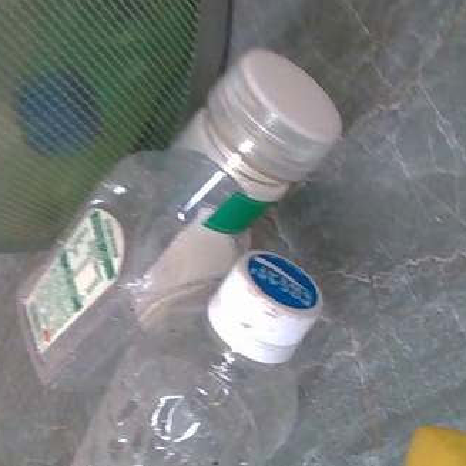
(1) If this photo were flipped left to right, would the white cap @ x=261, y=317 appear to the right or left of the green-and-white label @ x=79, y=275?
Solution: Left.
(2) Sliding the green-and-white label @ x=79, y=275 away from the white cap @ x=261, y=317? Push it right or left, as the camera sees it?
Solution: Left.
